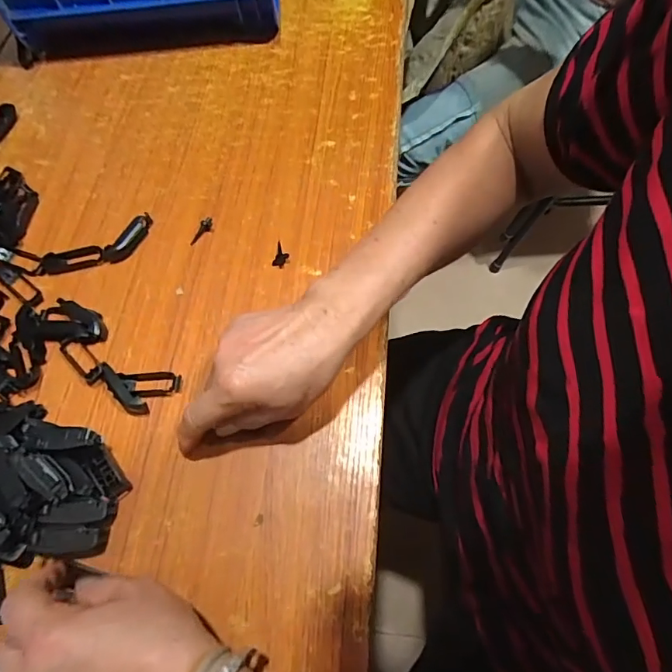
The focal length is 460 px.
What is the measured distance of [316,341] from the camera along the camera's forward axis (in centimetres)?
31.2

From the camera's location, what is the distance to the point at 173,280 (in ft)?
1.41

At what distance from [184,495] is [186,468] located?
2.0 centimetres

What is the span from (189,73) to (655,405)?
56.7 centimetres

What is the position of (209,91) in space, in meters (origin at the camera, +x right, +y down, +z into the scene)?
(-0.142, -0.277, 0.526)

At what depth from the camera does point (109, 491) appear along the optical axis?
13.54 inches

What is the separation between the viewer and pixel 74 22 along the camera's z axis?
52.4 centimetres

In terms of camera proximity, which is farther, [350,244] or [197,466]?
[350,244]

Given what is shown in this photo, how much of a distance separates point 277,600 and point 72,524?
0.15m

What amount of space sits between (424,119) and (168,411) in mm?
568

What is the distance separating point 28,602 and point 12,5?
0.59 meters

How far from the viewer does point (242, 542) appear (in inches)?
13.18

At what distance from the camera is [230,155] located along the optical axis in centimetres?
48.7

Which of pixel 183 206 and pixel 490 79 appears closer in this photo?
pixel 183 206

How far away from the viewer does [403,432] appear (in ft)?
1.56

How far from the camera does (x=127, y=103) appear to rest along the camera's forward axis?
0.53 meters

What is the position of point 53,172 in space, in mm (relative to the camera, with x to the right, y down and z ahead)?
(-297, -172, 492)

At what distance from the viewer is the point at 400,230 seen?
33.9 cm

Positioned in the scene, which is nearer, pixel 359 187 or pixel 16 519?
pixel 16 519

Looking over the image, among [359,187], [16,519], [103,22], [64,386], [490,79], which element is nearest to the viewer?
[16,519]

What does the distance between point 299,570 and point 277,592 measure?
2.0 centimetres

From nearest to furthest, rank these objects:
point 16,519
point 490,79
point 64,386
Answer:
point 16,519
point 64,386
point 490,79

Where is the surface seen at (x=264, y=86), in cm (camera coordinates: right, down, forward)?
(-8.1, -28.2, 52.3)
